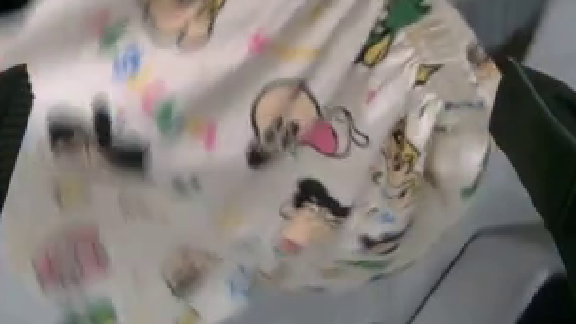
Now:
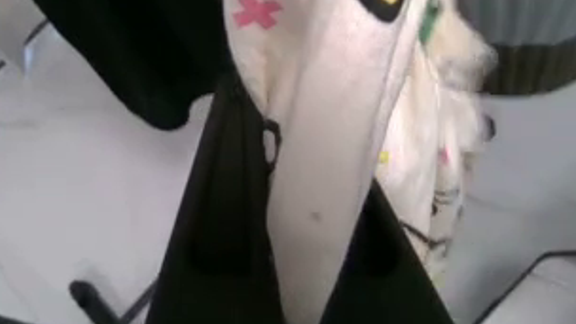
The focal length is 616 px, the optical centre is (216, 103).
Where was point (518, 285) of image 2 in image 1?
[453, 265]
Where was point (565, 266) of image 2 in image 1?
[493, 240]
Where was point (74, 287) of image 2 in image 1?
out of view
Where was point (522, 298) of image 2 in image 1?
[460, 274]
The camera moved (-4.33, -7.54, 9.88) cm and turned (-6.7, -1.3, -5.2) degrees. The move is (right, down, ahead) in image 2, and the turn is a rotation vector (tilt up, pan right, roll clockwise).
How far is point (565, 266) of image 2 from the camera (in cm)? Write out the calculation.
Match in image 1: (493, 240)
Lens distortion: small
Without the rotation = (493, 240) rotated by (6.7, 1.3, 5.2) degrees = (494, 192)
Shift in y = 192 - 266 = -74 px
Pixels from centre = 192 - 103 = 89 px
Depth = (focal length * move down - pixels from centre * move ahead) / shift = (616 * (-7.54) - 89 * 9.88) / (-74) = (-4644.64 - 879.32) / (-74) = -5523.96 / (-74) = 74.6 cm
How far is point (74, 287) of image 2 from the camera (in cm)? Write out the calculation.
Match in image 1: out of view, so can't triangulate
Depth by eye: about 118.5 cm
